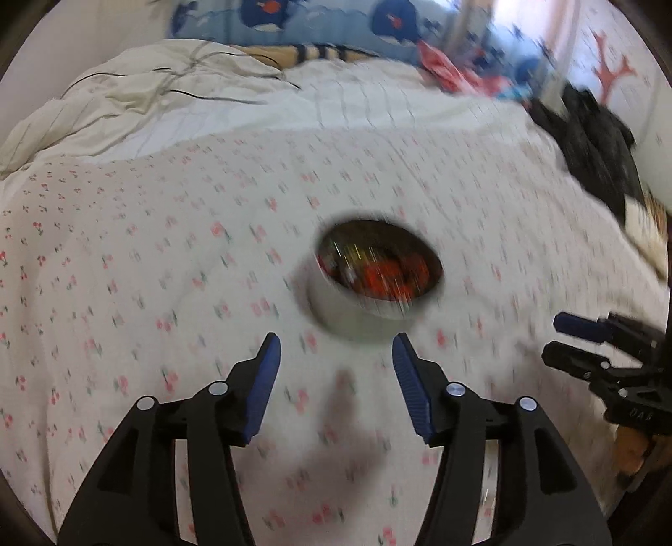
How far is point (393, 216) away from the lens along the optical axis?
0.905 feet

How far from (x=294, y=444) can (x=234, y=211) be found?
0.673 ft

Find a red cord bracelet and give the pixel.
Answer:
(387, 275)

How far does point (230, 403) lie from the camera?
70mm

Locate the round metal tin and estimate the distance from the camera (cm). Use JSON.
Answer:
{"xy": [370, 311], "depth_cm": 15.3}

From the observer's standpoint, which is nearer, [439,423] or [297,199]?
[439,423]

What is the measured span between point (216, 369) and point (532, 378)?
0.854ft

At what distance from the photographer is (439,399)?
0.237 feet

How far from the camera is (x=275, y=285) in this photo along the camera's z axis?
7.92 inches

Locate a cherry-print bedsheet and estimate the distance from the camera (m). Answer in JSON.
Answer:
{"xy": [168, 261], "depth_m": 0.188}

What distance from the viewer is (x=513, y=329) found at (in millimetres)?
193

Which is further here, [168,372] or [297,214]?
[297,214]

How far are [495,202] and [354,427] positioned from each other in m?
0.351

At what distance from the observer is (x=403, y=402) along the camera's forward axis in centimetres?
15.4

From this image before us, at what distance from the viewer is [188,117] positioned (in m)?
0.400

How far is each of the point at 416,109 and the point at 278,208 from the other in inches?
18.93

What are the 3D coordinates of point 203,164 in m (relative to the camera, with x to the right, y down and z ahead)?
(-0.178, -0.148, 0.297)

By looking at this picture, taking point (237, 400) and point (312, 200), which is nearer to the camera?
point (237, 400)

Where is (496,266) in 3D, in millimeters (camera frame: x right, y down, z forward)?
(173, -8, 237)

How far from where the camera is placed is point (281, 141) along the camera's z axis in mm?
348
